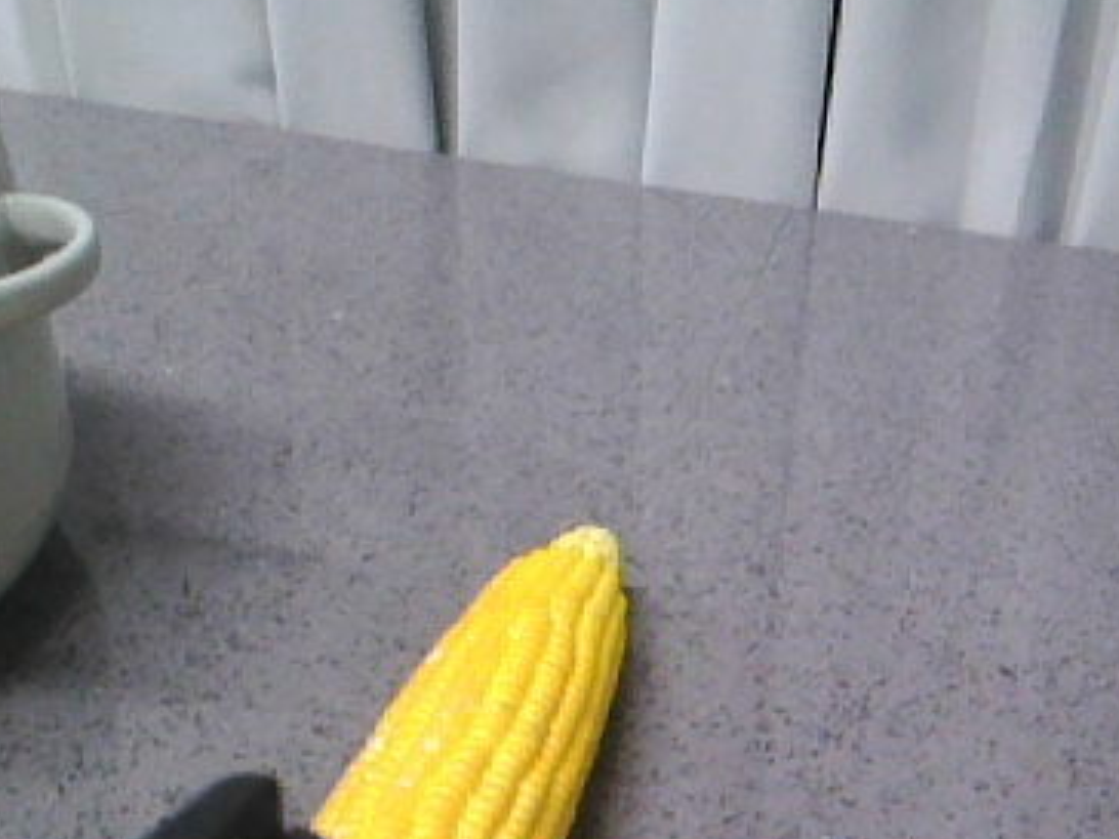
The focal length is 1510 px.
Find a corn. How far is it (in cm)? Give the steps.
Position in the image: (444, 828)
Edges: (360, 756), (563, 835)
Span in the image = sqrt((563 - 360)**2 + (835 - 756)**2) = 218 px
Actual span ~ 4.8 cm
Depth = focal length * actual span / span in the image = 1510 * 4.8 / 218 = 33.2 cm
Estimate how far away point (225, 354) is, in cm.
57.8
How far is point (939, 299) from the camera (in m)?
0.68
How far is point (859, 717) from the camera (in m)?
0.42
